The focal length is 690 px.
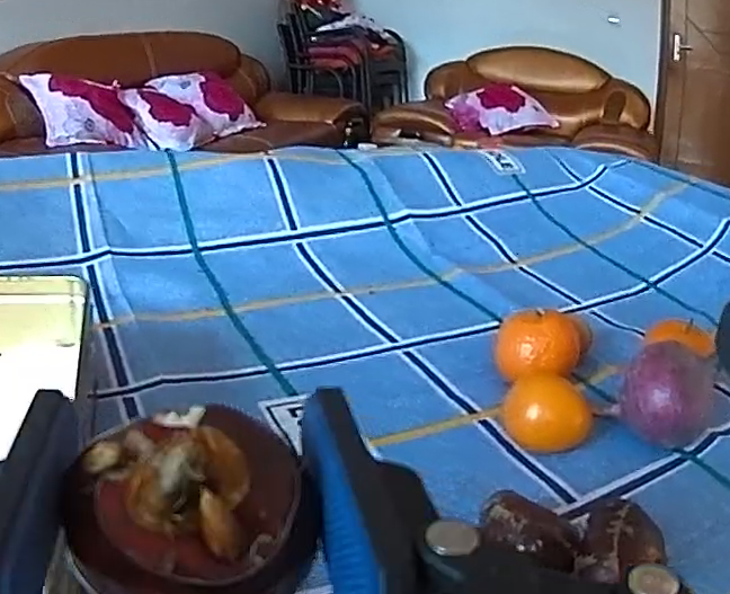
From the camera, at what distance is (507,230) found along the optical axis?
569 millimetres

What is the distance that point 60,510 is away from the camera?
93mm

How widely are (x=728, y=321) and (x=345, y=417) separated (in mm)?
79

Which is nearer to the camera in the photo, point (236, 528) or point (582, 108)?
point (236, 528)

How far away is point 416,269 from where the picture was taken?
0.508 m

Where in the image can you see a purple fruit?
[667, 395]

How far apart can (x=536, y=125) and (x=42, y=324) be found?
3.482 m

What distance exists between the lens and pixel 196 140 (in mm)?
2730

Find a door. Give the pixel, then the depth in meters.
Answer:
[721,28], 3.694 meters

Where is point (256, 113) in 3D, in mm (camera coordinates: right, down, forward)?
(-555, -963, 3498)

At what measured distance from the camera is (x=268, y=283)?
46.2 cm

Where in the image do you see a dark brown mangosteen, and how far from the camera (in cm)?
[188,530], 9.0 cm

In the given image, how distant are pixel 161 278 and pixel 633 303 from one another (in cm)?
33.3

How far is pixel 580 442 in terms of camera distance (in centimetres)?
31.5

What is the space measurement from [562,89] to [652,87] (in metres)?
0.722

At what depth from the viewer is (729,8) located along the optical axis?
3.626m

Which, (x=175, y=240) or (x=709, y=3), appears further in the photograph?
(x=709, y=3)

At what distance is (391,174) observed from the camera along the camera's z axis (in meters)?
0.584

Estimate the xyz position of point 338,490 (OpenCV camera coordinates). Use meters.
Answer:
(-0.003, 0.028, 0.096)
